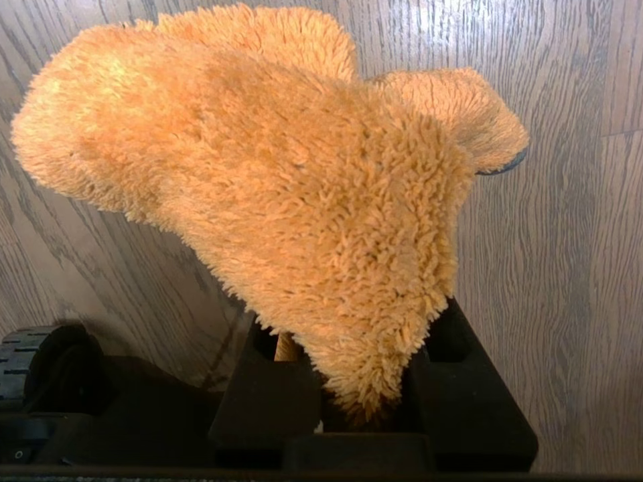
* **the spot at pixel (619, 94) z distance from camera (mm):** 407
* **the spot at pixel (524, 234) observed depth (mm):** 463
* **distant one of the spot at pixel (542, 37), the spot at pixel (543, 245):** spot at pixel (543, 245)
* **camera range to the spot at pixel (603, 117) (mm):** 415
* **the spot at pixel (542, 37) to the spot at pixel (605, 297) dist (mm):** 308
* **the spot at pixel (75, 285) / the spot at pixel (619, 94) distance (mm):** 584
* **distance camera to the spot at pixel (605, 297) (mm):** 507
